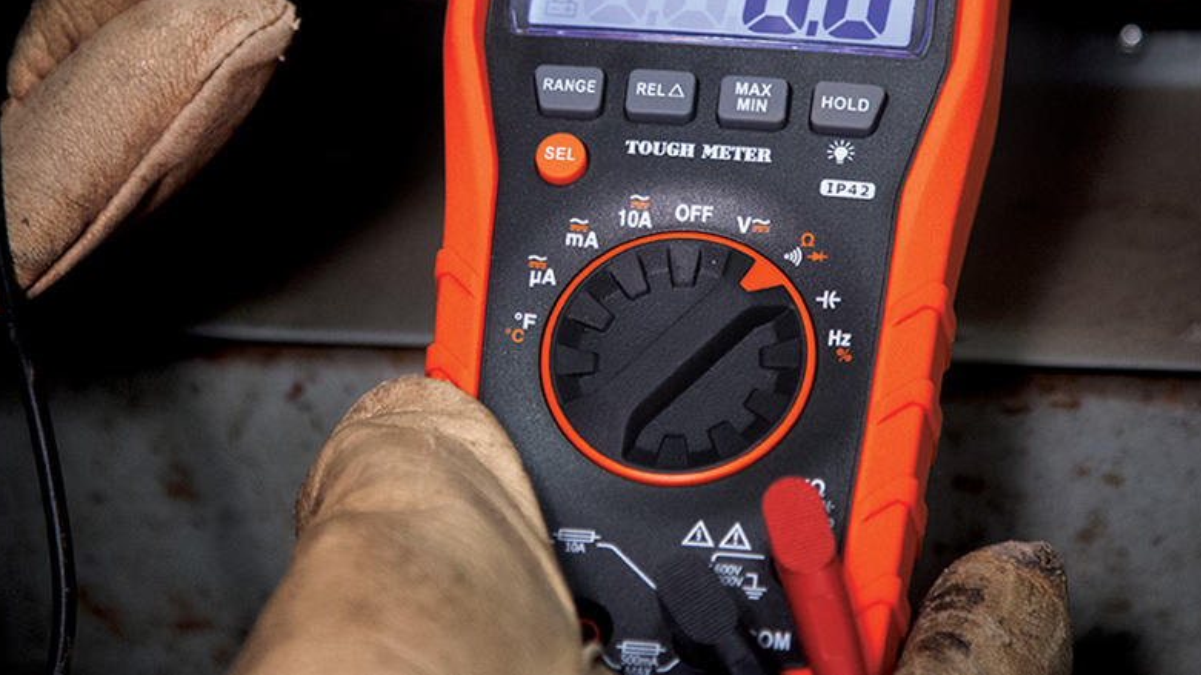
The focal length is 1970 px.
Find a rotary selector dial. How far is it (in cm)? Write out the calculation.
Location: (677, 359)
Edges: (545, 383), (809, 331)
Apparent size = sqrt((809 - 545)^2 + (383 - 331)^2) = 269 px
Actual size ≈ 4.1 cm
Depth = focal length * actual size / apparent size = 1970 * 4.1 / 269 = 30.0 cm
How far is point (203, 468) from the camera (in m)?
0.360
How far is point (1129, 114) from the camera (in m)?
0.440
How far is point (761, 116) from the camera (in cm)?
31.0
